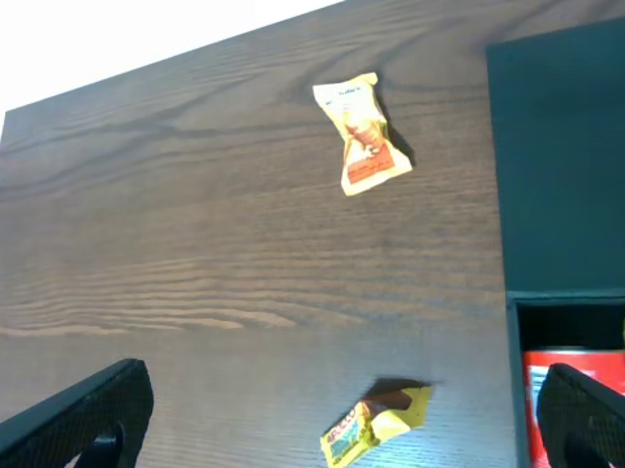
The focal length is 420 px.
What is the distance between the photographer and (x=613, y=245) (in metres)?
0.26

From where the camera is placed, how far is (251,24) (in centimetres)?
51.0

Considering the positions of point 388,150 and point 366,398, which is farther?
point 388,150

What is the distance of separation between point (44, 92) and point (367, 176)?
0.56 meters

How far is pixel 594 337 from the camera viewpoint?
11.82 inches

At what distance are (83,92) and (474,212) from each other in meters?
0.57

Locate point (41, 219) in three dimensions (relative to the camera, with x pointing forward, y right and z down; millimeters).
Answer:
(611, -376, -21)

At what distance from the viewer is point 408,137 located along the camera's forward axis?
403 millimetres

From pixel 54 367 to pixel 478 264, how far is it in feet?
1.70

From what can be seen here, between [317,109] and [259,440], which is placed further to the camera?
[317,109]

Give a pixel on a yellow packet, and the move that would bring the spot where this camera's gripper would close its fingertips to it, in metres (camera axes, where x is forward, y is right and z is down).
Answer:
(374, 419), offset (0.237, 0.043, 0.113)

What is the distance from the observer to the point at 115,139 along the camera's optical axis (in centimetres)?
57.8

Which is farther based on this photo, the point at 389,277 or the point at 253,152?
the point at 253,152

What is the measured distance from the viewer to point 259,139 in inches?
18.78

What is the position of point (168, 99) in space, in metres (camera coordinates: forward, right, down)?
(0.550, -0.182, -0.172)

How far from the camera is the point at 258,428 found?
412 millimetres

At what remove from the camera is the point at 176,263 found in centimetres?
49.4

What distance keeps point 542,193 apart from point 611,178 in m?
0.05
